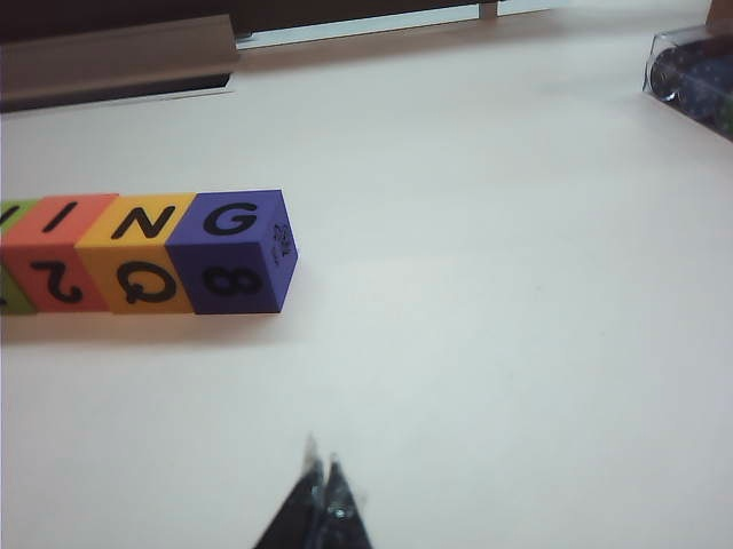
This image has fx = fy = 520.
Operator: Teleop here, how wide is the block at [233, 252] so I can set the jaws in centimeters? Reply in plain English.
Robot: To grasp the block at [233, 252], the gripper must open about 7.5 centimeters.
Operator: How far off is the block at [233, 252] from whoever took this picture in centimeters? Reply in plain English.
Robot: In this image, the depth of the block at [233, 252] is roughly 27.1 centimeters.
